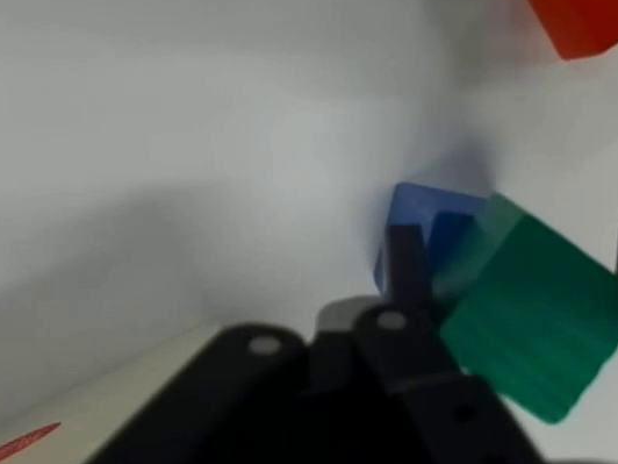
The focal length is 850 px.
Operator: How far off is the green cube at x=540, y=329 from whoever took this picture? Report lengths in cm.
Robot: 14.9 centimetres
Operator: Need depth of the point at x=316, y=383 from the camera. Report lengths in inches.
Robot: 4.8 inches
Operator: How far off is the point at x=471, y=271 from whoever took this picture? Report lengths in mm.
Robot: 154 millimetres
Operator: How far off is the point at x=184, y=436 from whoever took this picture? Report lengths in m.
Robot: 0.103 metres
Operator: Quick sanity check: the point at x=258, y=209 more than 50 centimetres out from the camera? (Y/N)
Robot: N
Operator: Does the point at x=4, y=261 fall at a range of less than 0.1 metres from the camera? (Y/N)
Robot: N
